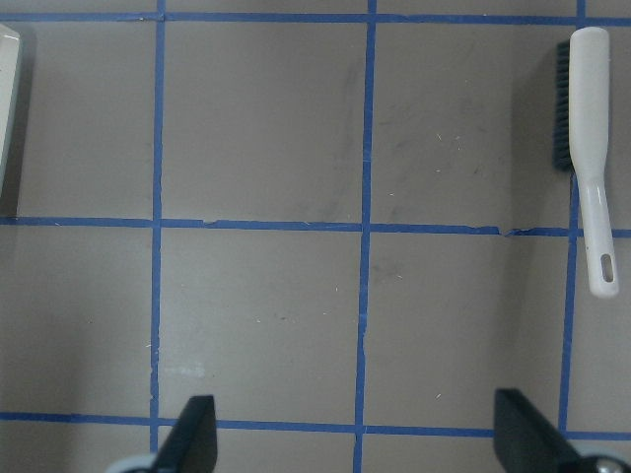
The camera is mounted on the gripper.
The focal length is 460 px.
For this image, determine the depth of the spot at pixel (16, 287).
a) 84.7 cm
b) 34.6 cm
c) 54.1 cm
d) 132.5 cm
c)
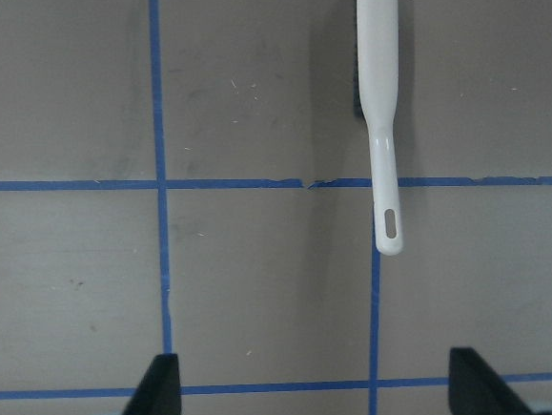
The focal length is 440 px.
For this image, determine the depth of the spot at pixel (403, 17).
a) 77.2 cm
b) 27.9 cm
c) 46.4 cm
c)
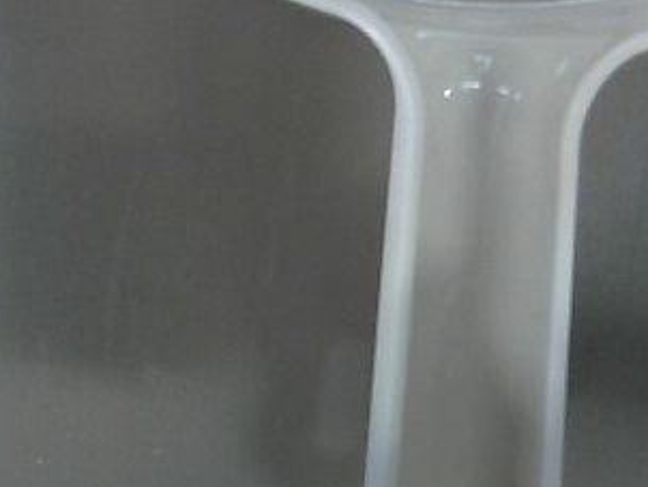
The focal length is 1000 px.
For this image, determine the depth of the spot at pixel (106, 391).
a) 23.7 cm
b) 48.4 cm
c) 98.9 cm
a)
